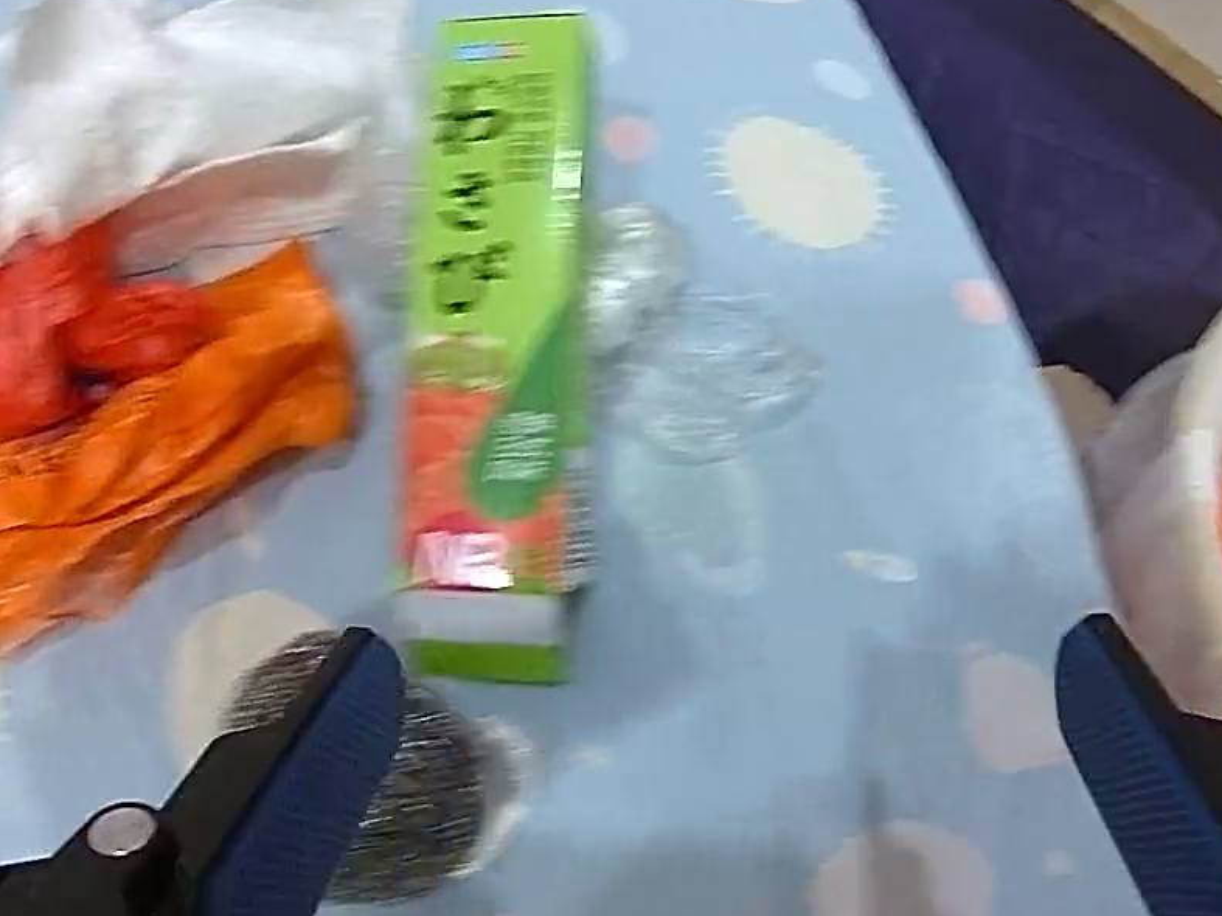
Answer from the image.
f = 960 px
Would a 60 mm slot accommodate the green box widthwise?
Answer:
Yes.
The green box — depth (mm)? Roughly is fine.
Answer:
I'd estimate 220 mm.
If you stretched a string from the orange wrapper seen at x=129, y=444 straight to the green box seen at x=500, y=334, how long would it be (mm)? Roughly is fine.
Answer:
Looks like 104 mm.
